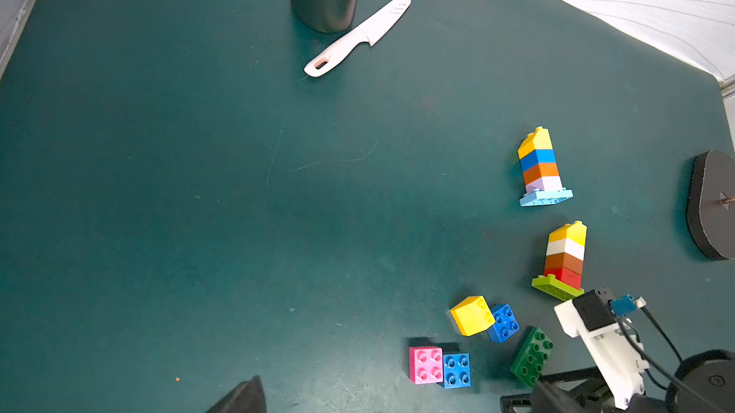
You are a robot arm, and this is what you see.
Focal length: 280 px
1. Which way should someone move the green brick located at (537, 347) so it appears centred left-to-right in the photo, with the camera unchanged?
left
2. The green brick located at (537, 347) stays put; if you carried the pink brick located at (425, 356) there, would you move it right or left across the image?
right
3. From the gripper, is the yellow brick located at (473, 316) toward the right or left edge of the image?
right
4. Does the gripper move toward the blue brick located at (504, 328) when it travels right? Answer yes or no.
yes
